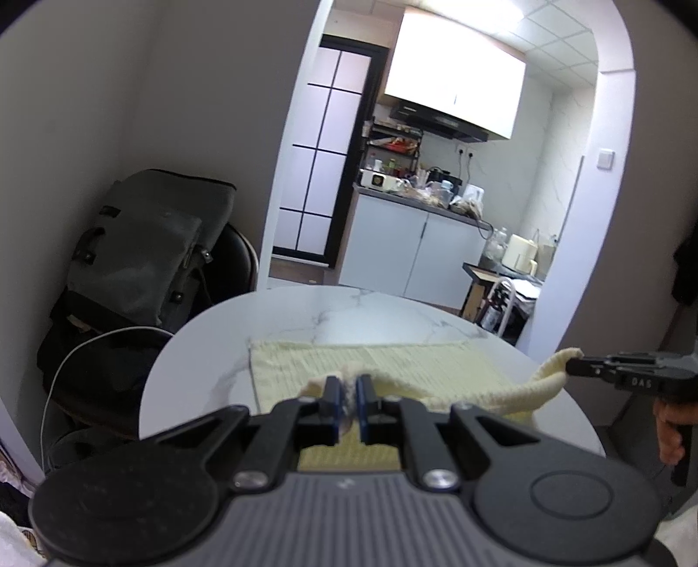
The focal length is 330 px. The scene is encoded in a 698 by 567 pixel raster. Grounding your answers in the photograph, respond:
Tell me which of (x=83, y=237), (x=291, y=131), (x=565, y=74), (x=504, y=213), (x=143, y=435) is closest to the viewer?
(x=143, y=435)

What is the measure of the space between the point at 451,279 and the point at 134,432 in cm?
219.9

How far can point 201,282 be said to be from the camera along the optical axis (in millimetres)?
688

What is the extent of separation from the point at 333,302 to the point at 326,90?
7.707 ft

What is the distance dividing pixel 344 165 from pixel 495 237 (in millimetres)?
1315

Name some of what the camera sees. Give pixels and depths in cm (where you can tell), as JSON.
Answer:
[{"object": "grey backpack", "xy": [147, 243], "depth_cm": 61.0}, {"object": "white cable", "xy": [59, 370]}, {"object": "pale yellow towel", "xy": [391, 363], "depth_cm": 40.4}, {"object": "round marble table", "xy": [306, 314], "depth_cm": 46.9}, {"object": "kitchen counter", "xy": [419, 249], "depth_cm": 218.7}]

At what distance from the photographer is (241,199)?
830 millimetres

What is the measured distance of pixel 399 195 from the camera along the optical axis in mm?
2035

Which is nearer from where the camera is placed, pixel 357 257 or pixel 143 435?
pixel 143 435

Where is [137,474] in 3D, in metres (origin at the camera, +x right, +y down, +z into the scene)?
(-0.046, 0.036, 0.053)

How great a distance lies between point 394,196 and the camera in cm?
200.3

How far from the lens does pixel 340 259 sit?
2.36 metres

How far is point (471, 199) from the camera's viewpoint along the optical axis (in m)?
2.12

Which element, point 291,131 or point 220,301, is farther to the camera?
point 291,131

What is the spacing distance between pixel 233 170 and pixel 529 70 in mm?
2717

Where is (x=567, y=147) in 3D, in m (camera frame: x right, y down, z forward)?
(1.837, -1.327, 1.949)

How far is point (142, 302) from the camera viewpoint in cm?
58.6

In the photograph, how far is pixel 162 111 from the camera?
0.68 m
